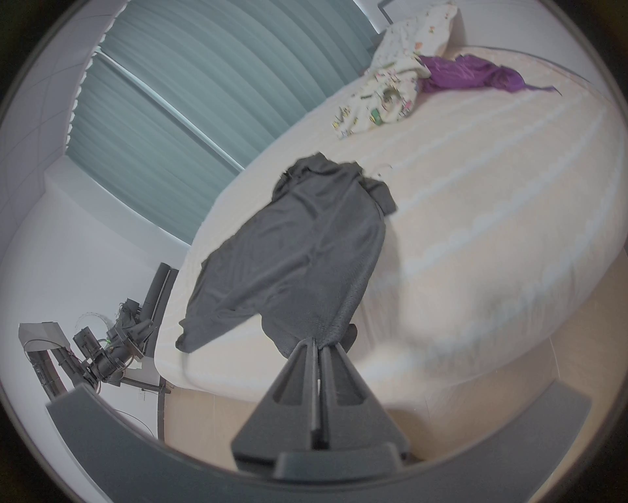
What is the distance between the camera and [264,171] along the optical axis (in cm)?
73.3

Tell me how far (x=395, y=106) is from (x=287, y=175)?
29.6 centimetres

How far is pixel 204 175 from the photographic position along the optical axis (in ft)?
5.109

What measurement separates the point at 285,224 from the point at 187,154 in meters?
1.861

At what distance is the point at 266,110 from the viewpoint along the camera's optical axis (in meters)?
1.191

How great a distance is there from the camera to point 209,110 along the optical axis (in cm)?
108.9

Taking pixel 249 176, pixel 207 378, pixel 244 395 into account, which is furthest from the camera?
pixel 249 176

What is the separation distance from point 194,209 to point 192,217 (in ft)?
0.538

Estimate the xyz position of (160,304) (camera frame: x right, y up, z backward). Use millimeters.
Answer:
(-1934, -665, -1630)

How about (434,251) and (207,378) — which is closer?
(434,251)

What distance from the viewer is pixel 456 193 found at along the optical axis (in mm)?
149

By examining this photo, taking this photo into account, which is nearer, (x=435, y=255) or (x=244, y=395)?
(x=435, y=255)

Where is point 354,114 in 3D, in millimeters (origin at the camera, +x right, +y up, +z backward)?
(100, 337, -341)

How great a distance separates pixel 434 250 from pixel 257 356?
0.822 feet

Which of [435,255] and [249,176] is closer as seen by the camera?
[435,255]

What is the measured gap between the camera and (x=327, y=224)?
0.227m

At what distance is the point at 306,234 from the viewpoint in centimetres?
25.9

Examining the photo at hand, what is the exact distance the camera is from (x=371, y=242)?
0.533 ft

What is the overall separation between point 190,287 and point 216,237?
235mm

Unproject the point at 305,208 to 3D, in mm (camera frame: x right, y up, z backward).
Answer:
(-16, 81, -311)

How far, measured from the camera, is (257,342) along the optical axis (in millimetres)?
220

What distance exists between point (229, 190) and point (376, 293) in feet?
4.395

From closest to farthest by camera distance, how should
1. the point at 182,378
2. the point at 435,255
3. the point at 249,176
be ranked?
the point at 435,255
the point at 182,378
the point at 249,176
